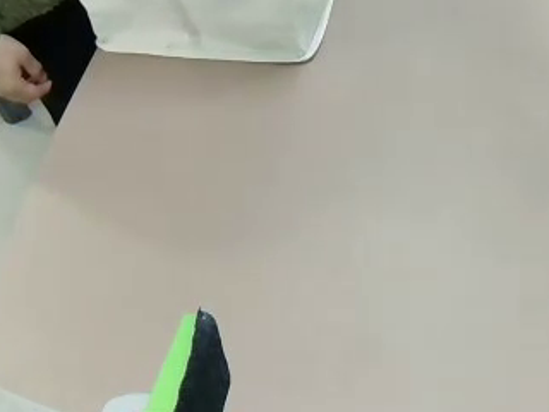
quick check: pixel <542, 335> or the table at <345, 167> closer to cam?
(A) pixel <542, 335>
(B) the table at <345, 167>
(A)
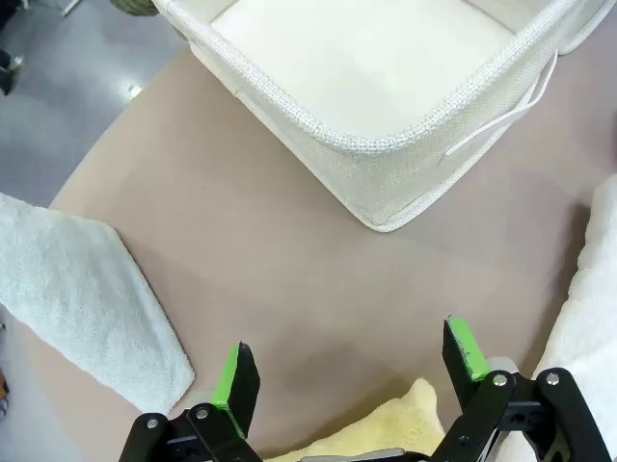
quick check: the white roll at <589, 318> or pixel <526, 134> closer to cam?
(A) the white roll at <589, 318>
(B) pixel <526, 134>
(A)
